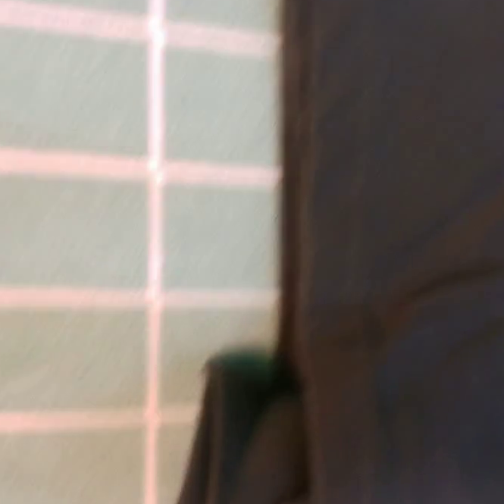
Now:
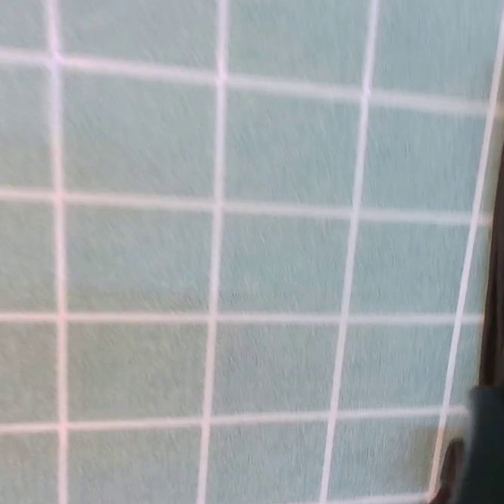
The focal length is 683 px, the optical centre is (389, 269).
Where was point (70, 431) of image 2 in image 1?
out of view
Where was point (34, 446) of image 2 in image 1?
out of view
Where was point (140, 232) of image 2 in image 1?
out of view
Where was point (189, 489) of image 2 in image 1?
out of view
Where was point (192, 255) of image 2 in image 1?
out of view
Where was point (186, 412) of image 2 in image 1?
out of view
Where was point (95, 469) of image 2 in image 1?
out of view
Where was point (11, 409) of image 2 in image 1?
out of view
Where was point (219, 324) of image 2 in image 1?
out of view
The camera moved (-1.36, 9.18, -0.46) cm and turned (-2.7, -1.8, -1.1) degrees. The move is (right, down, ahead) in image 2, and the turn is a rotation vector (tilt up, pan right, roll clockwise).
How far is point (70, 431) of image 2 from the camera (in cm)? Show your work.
Match in image 1: out of view, so can't triangulate
Estimated depth ≈ 23.7 cm
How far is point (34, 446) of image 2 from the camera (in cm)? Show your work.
Match in image 1: out of view, so can't triangulate
Estimated depth ≈ 23.5 cm
